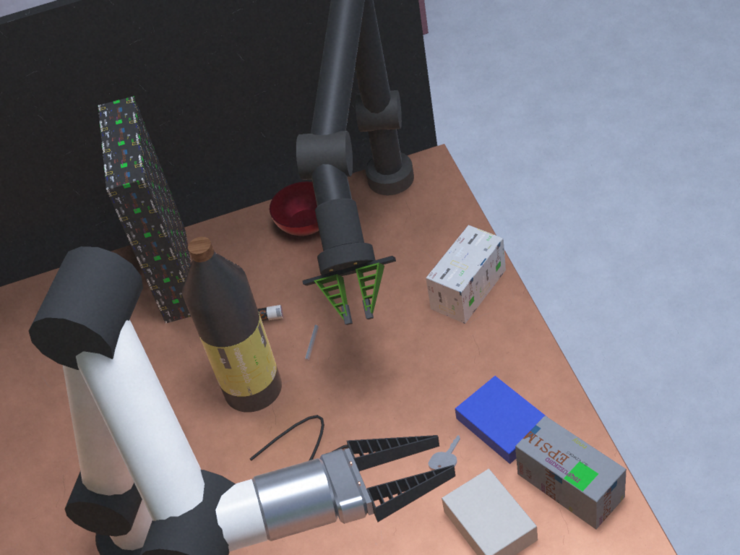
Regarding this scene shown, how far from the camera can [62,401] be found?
168.4cm

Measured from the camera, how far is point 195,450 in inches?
62.57

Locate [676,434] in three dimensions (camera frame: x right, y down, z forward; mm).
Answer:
(618, 317, 2240)

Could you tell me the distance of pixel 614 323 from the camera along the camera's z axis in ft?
8.03

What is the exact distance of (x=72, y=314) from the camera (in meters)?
1.05

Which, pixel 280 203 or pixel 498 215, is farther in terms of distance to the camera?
pixel 498 215

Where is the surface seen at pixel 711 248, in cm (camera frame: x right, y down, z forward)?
(78.3, -6.7, 255.1)

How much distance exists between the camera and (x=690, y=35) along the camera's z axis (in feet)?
10.06

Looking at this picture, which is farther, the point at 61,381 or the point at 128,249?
the point at 128,249

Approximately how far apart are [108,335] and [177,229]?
716mm

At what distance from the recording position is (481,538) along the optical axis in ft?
4.57

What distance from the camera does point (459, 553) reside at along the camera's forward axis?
4.675 feet

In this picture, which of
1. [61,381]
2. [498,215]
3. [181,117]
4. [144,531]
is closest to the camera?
[144,531]

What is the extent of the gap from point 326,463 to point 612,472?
0.41 m

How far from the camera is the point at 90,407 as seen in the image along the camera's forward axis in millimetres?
1195

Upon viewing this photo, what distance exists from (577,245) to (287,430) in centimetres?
123.1

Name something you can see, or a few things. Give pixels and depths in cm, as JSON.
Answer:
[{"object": "bottle", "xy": [230, 329], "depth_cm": 148.1}]

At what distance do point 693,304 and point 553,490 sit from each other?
1.14m
